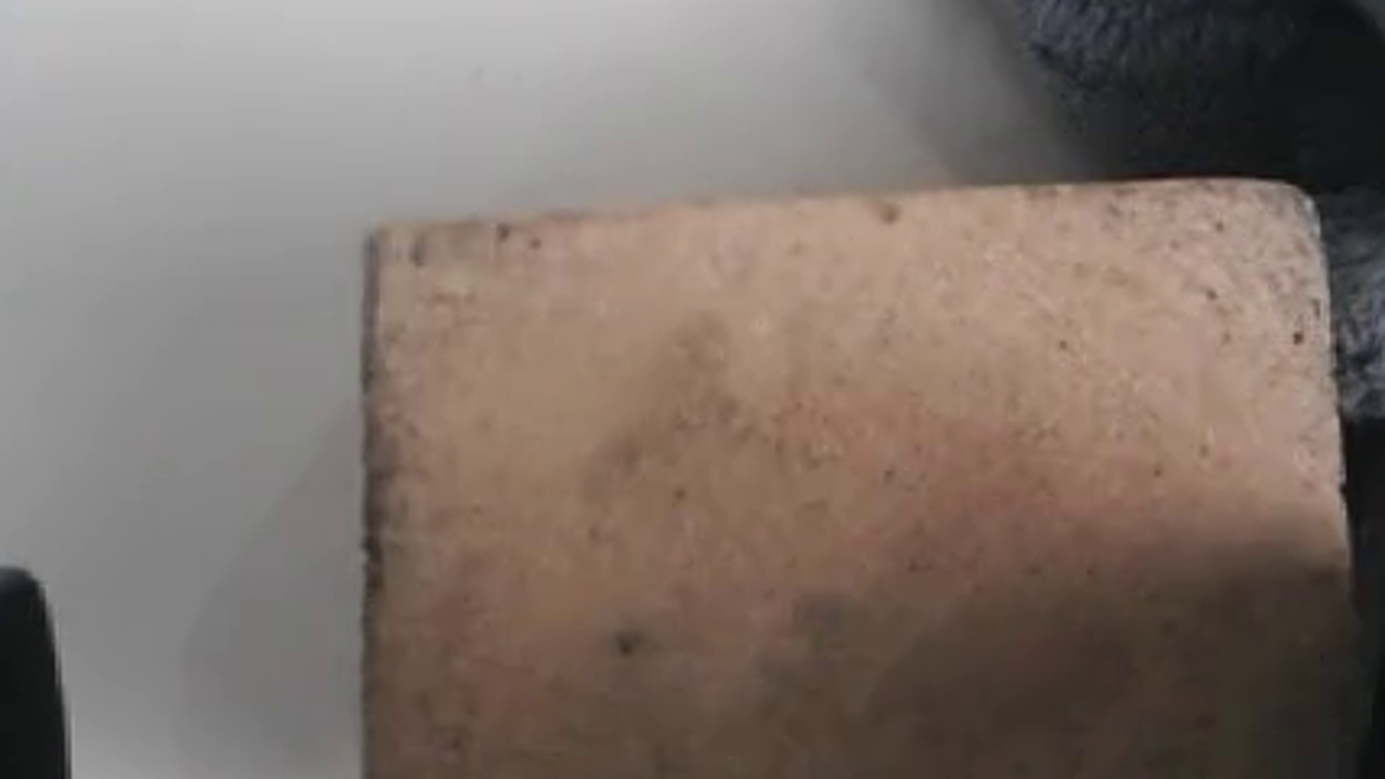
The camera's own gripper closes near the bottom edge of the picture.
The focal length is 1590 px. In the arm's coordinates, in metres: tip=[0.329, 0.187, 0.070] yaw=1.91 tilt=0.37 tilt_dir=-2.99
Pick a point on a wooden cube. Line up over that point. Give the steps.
Wooden cube: at (864, 650)
Spot straight below the gripper: (714, 773)
Gap right in the image: about 0.012 m
Gap up in the image: about 0.009 m
Image right, in the arm's axes = (cos(yaw), sin(yaw)) = (cos(1.91), sin(1.91)) = (-0.333, 0.943)
Image up, in the arm's axes = (-sin(yaw), cos(yaw)) = (-0.943, -0.333)
Move = gap right * image right + gap up * image up = 0.012 * (-0.333, 0.943) + 0.009 * (-0.943, -0.333) = (-0.012, 0.008) m
Goal = tip + move = (0.329, 0.187) + (-0.012, 0.008) = (0.317, 0.195) m
Length of the move = sqrt((-0.012)^2 + 0.008^2) = 0.014 m
Lined up already (within 0.02 m)? 0.014 < 0.02, so yes
